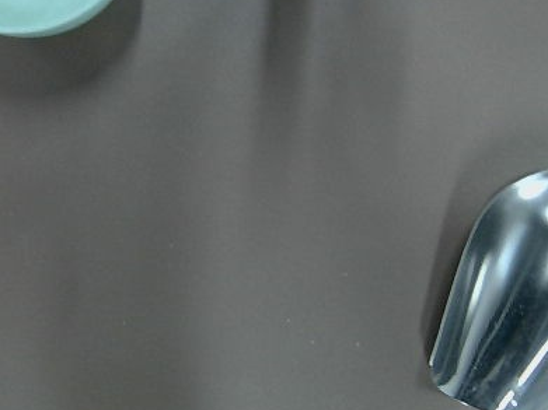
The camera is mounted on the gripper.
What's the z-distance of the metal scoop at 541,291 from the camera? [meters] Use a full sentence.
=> The metal scoop at 541,291 sits 0.37m from the camera.
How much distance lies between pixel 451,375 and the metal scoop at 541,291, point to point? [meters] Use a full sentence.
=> As the crow flies, pixel 451,375 to the metal scoop at 541,291 is 0.07m.
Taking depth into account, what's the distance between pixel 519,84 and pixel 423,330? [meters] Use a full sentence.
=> The segment joining pixel 519,84 and pixel 423,330 has a length of 0.16m.
